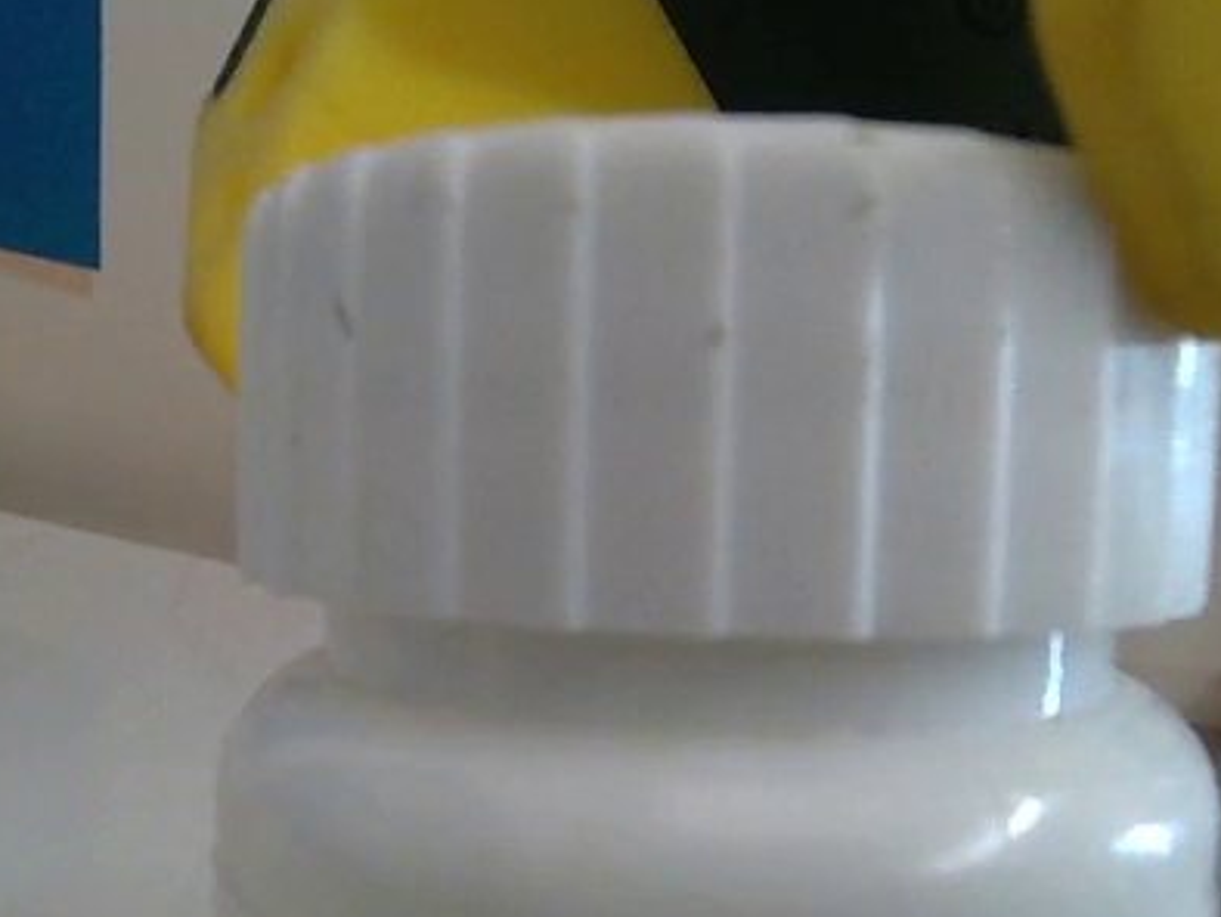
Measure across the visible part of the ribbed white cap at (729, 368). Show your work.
Real span: about 1.6 cm
Edge pixels: (724, 637), (735, 120)
Span in pixels = sqrt((735 - 724)^2 + (637 - 120)^2) = 517 px
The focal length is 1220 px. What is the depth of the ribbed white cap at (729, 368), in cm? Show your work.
Distance from the camera = focal length * real span / span in pixels = 1220 * 1.6 / 517 = 3.8 cm
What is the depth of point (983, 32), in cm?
12.3
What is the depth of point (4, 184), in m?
0.644
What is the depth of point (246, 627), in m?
0.605
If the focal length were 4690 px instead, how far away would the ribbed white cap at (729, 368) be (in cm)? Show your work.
Distance from the camera = focal length * real span / span in pixels = 4690 * 1.6 / 517 = 14.5 cm
